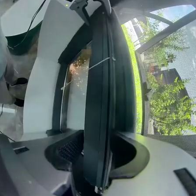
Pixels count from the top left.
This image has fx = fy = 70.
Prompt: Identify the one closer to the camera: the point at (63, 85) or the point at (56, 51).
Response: The point at (56, 51)

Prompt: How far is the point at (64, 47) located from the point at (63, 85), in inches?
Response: 14.6 inches

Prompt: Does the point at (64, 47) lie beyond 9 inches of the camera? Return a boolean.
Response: True

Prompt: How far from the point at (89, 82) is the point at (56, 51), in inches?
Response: 24.6 inches

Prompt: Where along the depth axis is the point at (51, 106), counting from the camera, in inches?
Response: 22.9 inches

